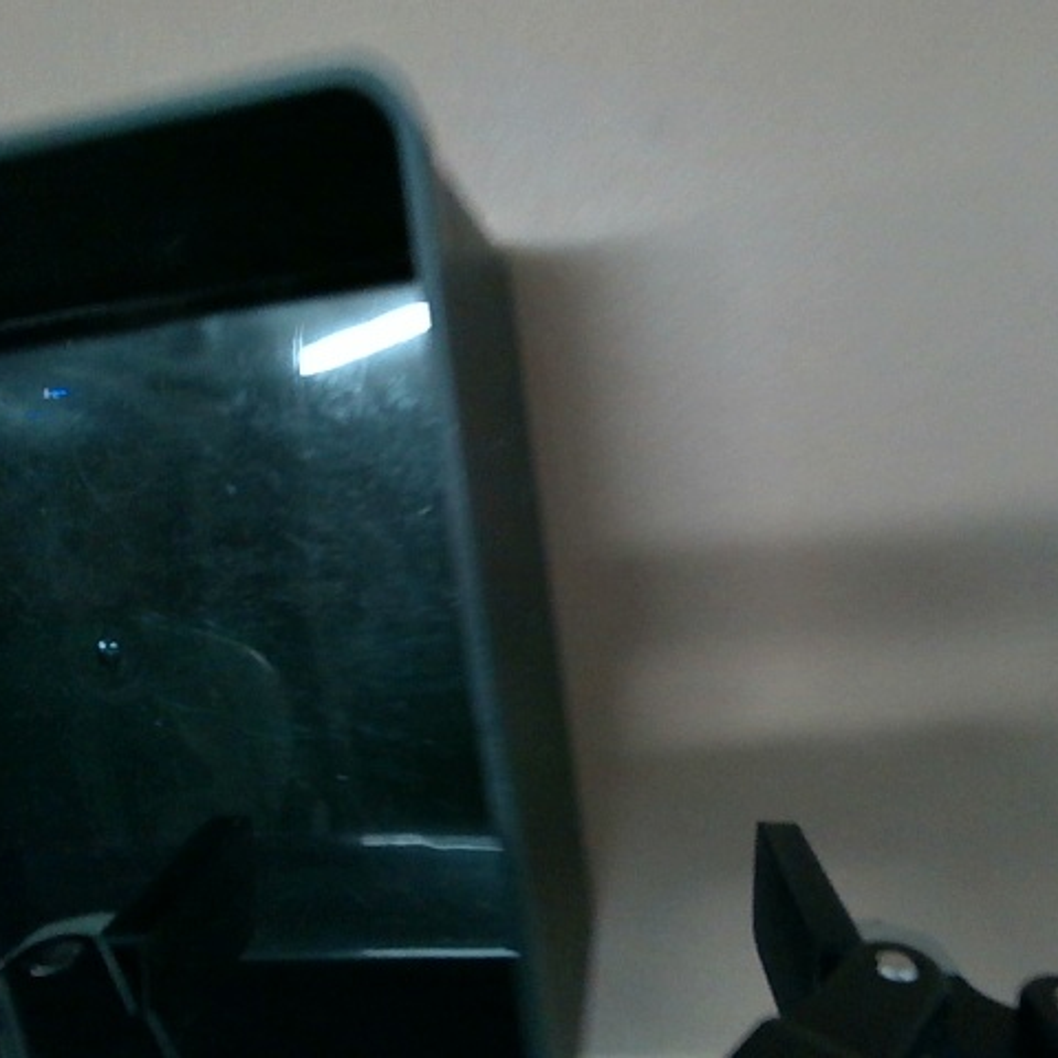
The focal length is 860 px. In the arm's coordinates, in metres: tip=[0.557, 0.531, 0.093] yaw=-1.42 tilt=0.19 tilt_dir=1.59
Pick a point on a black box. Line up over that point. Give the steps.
Black box: at (190, 618)
Spot straight below the gripper: (543, 789)
Error right in the image ≈ -0.127 m
Error up in the image ≈ 0.024 m
Image right, in the arm's axes = (cos(yaw), sin(yaw)) = (cos(-1.42), sin(-1.42)) = (0.150, -0.989)
Image up, in the arm's axes = (-sin(yaw), cos(yaw)) = (0.989, 0.150)
Move = error right × image right + error up × image up = -0.127 × (0.150, -0.989) + 0.024 × (0.989, 0.150) = (0.005, 0.129) m
Goal = tip + move = (0.557, 0.531) + (0.005, 0.129) = (0.562, 0.660) m
Distance to move = √(0.005² + 0.129²) = 0.129 m
Lined up already (within 0.02 m)? 0.129 ≥ 0.02, so no
